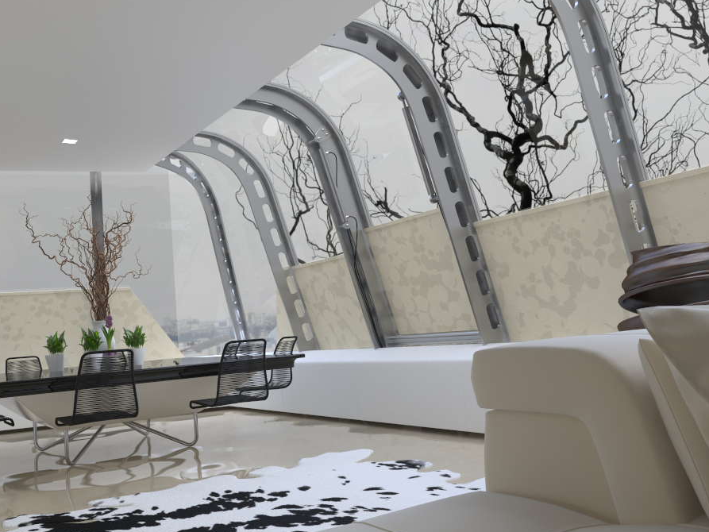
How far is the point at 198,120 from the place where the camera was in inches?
250

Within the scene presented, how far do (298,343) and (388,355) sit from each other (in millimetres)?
1959

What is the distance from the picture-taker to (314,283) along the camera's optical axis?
8054mm

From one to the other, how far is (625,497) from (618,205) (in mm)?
3237

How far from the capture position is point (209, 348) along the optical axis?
990 centimetres

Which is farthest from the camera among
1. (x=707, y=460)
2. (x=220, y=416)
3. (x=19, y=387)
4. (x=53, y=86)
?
(x=220, y=416)

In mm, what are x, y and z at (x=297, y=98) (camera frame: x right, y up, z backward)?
(-544, 1593, -6758)

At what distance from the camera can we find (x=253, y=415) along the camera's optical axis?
27.7ft

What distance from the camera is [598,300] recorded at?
5.05 m

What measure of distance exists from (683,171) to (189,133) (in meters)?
4.35

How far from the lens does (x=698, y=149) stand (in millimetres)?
4241

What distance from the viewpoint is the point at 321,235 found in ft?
25.5

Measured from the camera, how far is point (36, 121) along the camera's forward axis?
608 cm

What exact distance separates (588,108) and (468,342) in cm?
246

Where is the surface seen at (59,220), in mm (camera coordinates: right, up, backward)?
(-3719, 575, -8952)

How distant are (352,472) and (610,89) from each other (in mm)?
2971

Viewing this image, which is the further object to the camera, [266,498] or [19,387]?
[19,387]

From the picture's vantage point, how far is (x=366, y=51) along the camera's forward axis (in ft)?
17.8

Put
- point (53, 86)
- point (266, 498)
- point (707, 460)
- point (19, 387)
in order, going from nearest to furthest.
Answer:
point (707, 460) < point (266, 498) < point (19, 387) < point (53, 86)

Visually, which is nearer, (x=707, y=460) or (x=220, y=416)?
(x=707, y=460)

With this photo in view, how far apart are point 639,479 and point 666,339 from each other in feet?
1.11

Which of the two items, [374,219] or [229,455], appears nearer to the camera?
[229,455]

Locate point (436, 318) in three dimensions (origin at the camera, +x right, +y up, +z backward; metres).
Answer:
(0.76, -0.48, -6.54)
